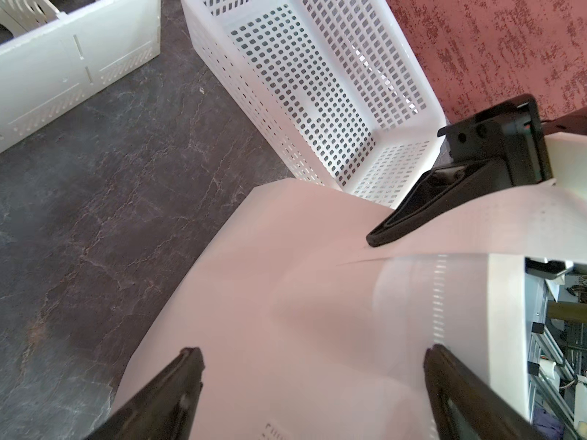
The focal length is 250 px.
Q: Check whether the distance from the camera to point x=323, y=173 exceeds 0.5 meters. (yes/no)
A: No.
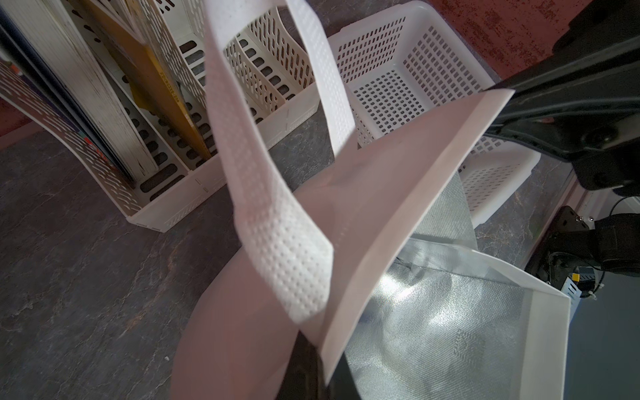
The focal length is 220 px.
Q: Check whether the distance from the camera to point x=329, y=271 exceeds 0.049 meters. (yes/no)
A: Yes.
